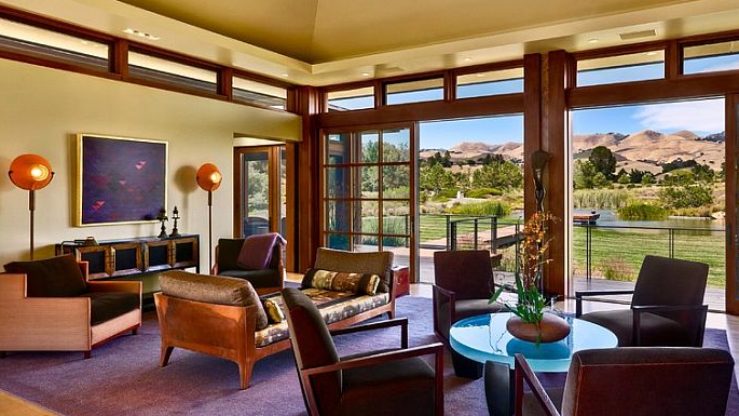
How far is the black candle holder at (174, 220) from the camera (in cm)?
604.1
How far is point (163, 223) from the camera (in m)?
5.90
